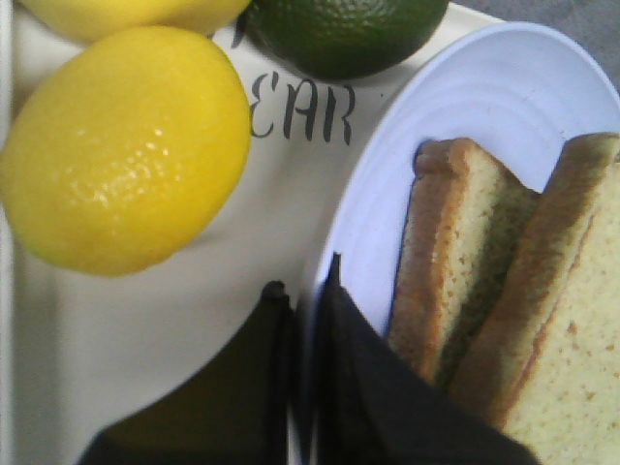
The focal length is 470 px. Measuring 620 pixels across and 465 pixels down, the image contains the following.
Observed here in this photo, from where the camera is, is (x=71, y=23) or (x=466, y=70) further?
(x=466, y=70)

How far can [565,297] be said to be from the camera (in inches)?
5.88

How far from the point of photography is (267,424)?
0.203 feet

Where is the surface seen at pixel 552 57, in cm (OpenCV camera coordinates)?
(9.4, -5.9, 18.6)

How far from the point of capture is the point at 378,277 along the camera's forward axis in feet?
0.577

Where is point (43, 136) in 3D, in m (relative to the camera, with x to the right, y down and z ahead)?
(-0.068, -0.019, 0.121)

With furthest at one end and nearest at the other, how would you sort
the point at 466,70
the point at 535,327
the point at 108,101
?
the point at 466,70, the point at 535,327, the point at 108,101

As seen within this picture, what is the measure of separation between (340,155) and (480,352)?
4.27 inches

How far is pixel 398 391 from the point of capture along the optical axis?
0.073m

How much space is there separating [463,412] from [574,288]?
0.102 meters

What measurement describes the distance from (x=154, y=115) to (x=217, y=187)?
0.088 feet

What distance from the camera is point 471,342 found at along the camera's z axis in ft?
0.559

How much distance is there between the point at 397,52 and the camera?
196mm

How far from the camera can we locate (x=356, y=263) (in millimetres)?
167

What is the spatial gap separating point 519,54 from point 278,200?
10.9 cm

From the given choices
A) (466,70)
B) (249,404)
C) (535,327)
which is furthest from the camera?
(466,70)

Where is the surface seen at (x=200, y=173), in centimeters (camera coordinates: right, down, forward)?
(-3.1, -1.0, 13.4)

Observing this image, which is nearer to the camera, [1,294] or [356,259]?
[1,294]

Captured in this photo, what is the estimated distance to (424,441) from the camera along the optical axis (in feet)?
0.194

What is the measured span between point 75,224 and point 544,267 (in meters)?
0.139

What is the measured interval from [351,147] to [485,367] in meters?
0.118

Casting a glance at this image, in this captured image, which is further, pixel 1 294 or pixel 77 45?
pixel 77 45

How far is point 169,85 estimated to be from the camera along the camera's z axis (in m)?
0.130
